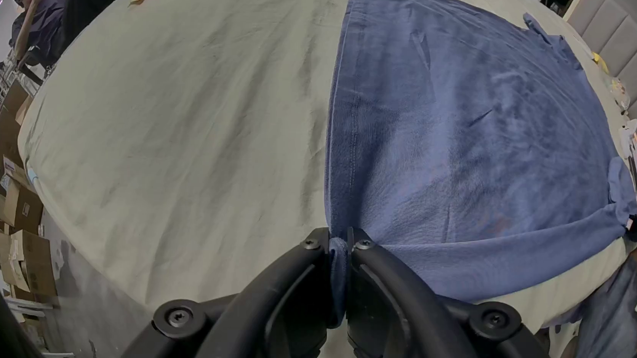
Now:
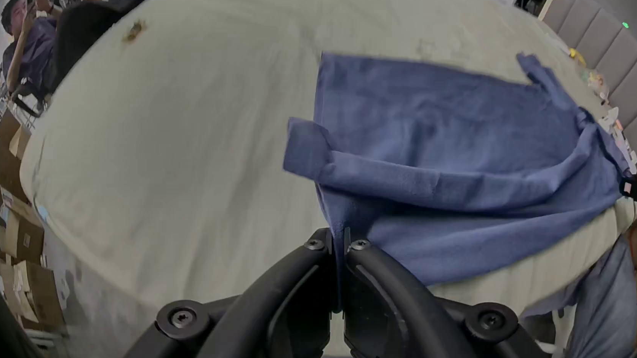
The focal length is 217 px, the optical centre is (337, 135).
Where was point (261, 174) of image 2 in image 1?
[253, 137]
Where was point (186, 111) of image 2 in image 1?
[180, 66]
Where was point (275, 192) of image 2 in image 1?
[268, 160]
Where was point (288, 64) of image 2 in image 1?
[300, 21]
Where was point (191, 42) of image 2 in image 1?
[197, 1]
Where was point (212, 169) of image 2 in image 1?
[197, 128]
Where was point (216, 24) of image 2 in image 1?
out of view
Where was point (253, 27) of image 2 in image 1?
out of view
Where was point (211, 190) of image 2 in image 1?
[192, 152]
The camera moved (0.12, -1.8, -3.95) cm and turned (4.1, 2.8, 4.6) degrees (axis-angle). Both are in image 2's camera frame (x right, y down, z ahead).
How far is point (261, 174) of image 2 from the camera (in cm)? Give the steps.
Same point in image 1: (253, 137)
Lens distortion: small
Without the rotation = (253, 137) rotated by (-4.1, -2.8, -4.6) degrees = (241, 160)
Parallax in x = 241 - 261 = -20 px
Pixels from centre = 241 - 337 = -96 px
Depth = (focal length × move right - pixels from centre × move ahead) / parallax = (217 × 0.12 - (-96) × (-3.95)) / (-20) = (26.04 - 379.2) / (-20) = -353.16 / (-20) = 17.7 cm
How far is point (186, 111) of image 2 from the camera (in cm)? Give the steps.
Same point in image 1: (180, 66)
Lens distortion: too large to triangulate
Depth ≈ 22.0 cm
